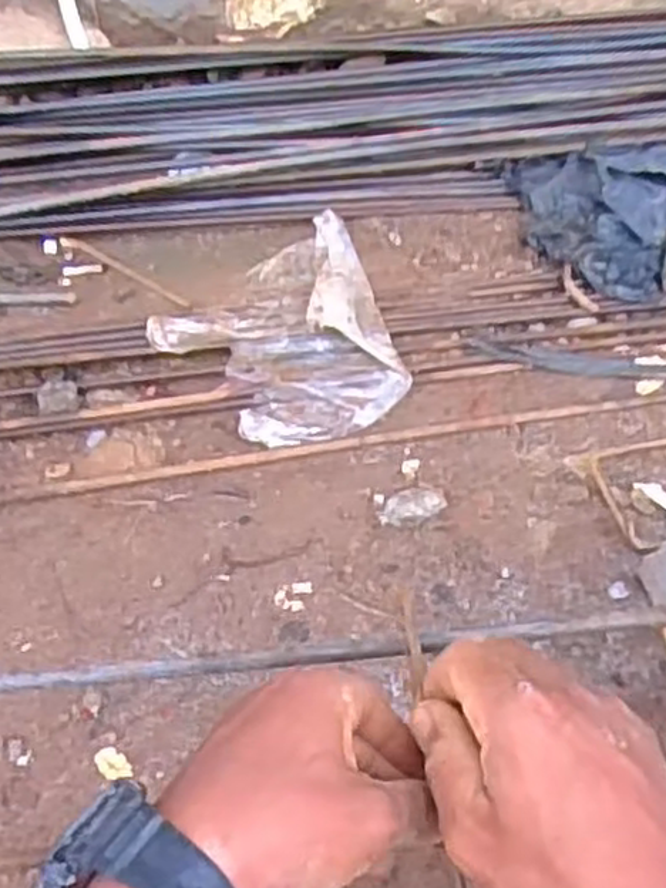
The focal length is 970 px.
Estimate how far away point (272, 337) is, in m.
0.829
